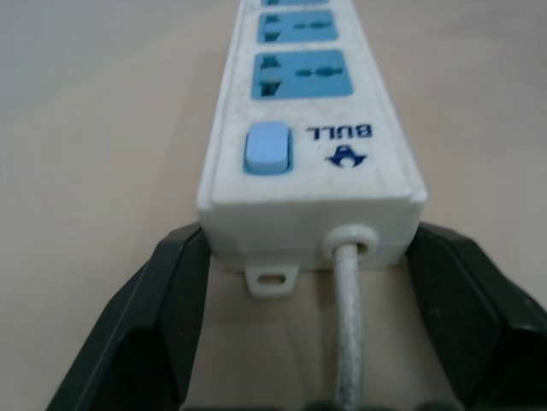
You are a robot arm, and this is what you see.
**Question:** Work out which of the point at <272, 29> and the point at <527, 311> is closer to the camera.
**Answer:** the point at <527, 311>

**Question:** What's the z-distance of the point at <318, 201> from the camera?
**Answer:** 7.9 cm

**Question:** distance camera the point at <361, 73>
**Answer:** 11.3 cm

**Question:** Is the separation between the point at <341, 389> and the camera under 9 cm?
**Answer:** yep

